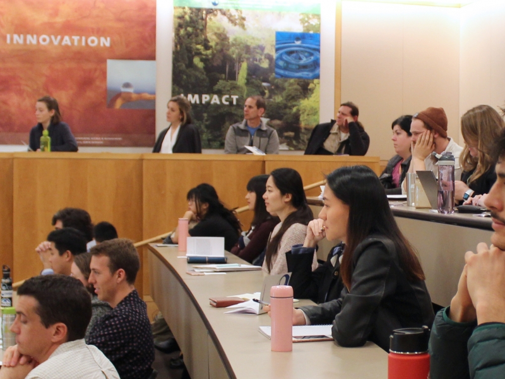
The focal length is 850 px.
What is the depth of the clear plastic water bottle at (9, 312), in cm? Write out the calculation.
Edges: (6, 265), (9, 346)
Real size ≈ 38.7 cm
Size in the image = sqrt((9 - 6)^2 + (346 - 265)^2) = 81 px
Depth = focal length * real size / size in the image = 850 * 38.7 / 81 = 406.1 cm
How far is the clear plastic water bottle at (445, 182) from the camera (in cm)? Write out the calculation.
Edges: (446, 151), (446, 213)
Real size ≈ 24.7 cm
Size in the image = 213 - 151 = 62 px
Depth = focal length * real size / size in the image = 850 * 24.7 / 62 = 338.6 cm
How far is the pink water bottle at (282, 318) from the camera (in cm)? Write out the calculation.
Edges: (281, 285), (281, 352)
Real size ≈ 18.3 cm
Size in the image = 352 - 285 = 67 px
Depth = focal length * real size / size in the image = 850 * 18.3 / 67 = 232.2 cm
